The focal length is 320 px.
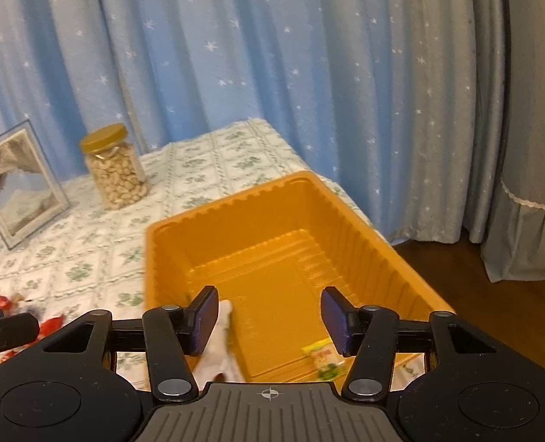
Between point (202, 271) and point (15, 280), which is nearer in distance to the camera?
point (202, 271)

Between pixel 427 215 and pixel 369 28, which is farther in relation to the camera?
pixel 427 215

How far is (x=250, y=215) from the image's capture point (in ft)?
1.268

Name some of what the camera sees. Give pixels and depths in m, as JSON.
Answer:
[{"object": "orange plastic tray", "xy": [236, 197], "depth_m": 0.378}, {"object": "yellow-green wrapped candy", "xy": [324, 360], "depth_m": 0.241}]

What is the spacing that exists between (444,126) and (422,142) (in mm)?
110

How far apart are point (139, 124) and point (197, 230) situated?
21.07 inches

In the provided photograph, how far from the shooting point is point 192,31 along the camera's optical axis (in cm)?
69.4

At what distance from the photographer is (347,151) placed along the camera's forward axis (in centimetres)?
99.7

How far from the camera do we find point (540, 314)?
912 mm

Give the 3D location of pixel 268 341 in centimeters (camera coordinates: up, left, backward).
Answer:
(-11.0, 0.3, -28.5)

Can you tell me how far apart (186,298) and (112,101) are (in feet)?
2.017

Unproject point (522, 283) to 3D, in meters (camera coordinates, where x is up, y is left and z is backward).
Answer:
(-0.263, -1.041, -1.048)

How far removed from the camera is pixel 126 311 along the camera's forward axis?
0.345m

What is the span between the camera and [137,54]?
0.684 metres

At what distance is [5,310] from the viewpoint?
1.145ft

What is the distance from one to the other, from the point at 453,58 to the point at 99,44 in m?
1.067

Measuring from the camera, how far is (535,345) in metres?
0.828

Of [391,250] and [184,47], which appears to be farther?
[184,47]
